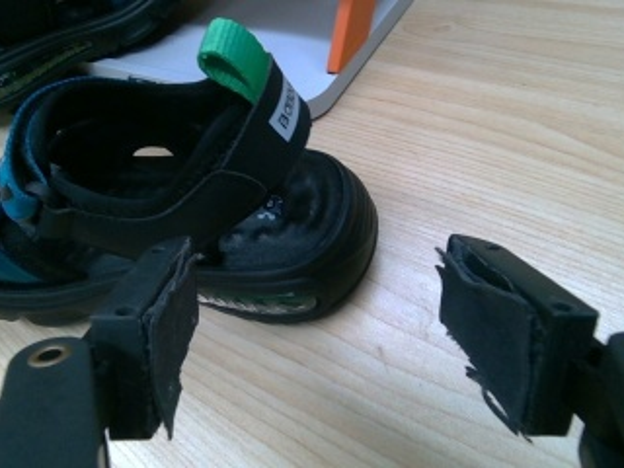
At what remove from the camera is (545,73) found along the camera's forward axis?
22.4 centimetres

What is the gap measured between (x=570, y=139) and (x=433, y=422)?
0.461 feet

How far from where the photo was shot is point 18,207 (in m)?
0.118

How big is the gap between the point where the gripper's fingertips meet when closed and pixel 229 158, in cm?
3.6

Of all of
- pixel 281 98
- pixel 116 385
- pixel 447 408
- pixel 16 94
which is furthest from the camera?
pixel 16 94

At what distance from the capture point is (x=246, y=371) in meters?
0.159

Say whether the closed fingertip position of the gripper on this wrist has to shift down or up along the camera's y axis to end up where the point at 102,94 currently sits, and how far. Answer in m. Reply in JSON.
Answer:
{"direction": "up", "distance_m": 0.055}

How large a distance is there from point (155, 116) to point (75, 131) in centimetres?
3.0

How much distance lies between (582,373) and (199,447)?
12.3 centimetres

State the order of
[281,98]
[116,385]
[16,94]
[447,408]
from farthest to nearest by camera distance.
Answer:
[16,94], [447,408], [281,98], [116,385]

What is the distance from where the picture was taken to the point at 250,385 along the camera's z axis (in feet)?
0.509

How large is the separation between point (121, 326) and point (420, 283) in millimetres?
127

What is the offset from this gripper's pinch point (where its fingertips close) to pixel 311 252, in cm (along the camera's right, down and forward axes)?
(-0.2, 0.0, 3.4)

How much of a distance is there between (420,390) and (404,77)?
6.67 inches

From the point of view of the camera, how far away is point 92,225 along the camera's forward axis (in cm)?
12.4

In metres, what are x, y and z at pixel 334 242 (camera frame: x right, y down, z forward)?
(0.008, 0.003, 0.148)

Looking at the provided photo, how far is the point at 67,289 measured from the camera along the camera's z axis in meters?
0.163

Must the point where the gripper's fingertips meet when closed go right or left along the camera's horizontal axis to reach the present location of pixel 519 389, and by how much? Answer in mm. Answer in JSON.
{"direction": "right", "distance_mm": 35}

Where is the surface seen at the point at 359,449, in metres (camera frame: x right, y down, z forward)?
(0.015, 0.070, 0.138)

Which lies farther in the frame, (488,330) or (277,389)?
(277,389)

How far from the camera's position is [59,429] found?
0.159ft

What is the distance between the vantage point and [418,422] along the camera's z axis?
0.462 feet

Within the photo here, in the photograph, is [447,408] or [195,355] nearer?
[447,408]

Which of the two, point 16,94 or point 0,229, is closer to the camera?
point 0,229

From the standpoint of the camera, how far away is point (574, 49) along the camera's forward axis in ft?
0.754

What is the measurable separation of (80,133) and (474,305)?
0.499 feet

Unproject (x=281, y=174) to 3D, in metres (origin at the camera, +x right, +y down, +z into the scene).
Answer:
(-0.009, -0.018, 0.125)
